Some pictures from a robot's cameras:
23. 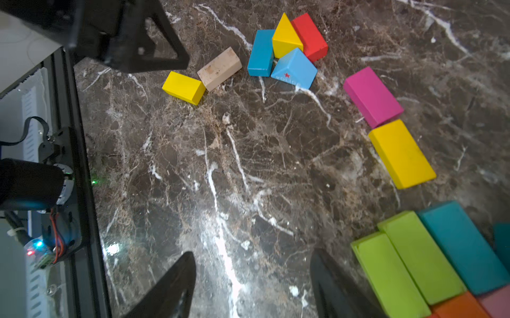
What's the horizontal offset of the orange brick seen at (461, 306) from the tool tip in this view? Right by 157 mm
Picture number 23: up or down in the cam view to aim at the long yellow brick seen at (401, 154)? Up
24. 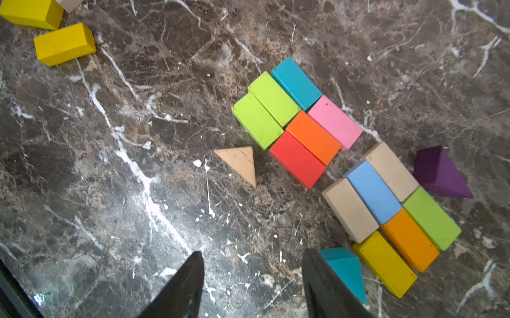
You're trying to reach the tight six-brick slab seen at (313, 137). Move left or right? Right
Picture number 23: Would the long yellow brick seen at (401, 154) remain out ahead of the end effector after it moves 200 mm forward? No
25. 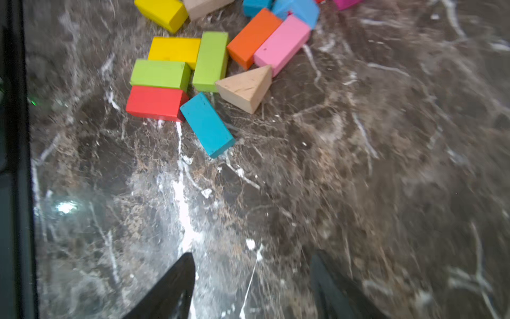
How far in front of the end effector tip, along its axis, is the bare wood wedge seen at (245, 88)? About 114 mm
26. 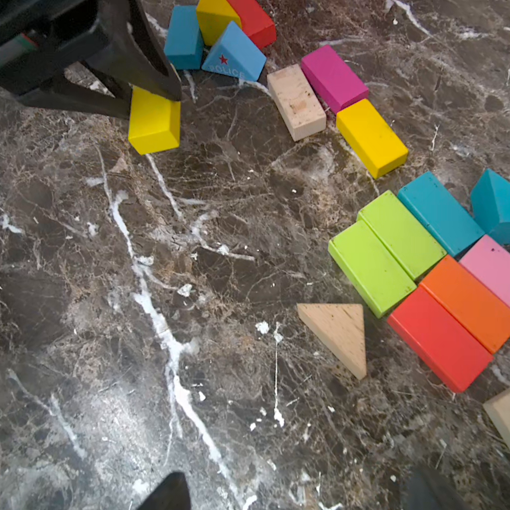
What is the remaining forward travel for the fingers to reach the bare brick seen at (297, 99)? About 252 mm
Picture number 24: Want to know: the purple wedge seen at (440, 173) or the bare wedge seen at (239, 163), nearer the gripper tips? The bare wedge
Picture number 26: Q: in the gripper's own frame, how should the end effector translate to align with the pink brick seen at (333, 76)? Right by 25 mm and up by 114 mm
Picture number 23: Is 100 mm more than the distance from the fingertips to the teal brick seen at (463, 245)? No
